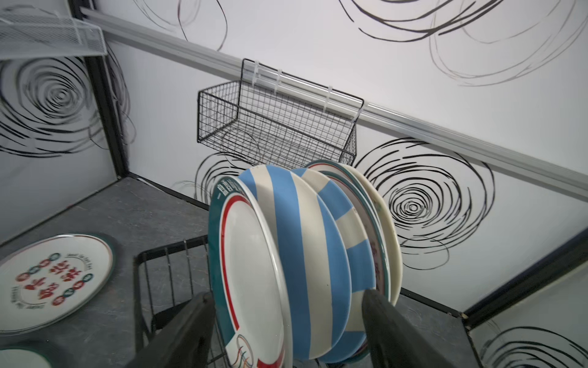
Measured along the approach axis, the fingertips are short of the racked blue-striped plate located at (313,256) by 0.07 metres.
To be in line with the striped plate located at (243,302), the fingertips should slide 0.05 metres to the left.
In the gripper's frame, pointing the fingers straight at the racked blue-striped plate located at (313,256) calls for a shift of 0.02 metres to the right and 0.04 metres down.
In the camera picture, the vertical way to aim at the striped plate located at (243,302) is down.
